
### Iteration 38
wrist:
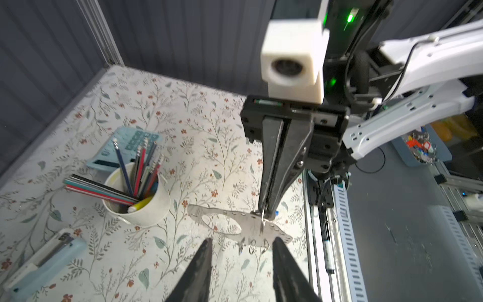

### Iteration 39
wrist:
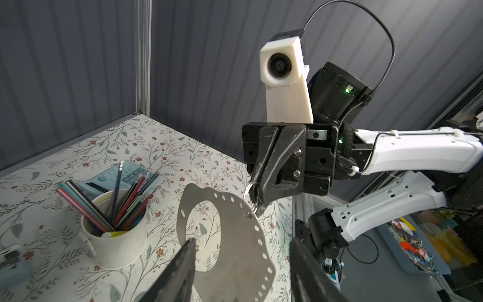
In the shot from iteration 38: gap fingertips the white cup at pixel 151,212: 29.4cm

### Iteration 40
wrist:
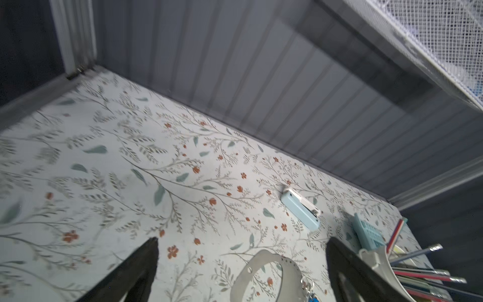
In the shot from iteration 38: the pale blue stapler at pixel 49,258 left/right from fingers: left 34.8cm
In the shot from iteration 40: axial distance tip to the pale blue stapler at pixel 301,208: 23.8cm
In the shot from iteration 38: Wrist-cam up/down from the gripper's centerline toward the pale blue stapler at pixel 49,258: down
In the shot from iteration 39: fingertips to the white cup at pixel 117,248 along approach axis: 13.0cm
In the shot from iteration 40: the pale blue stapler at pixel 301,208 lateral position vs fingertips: right 14.4cm
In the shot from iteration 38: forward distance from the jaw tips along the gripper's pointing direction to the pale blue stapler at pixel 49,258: 13.7cm
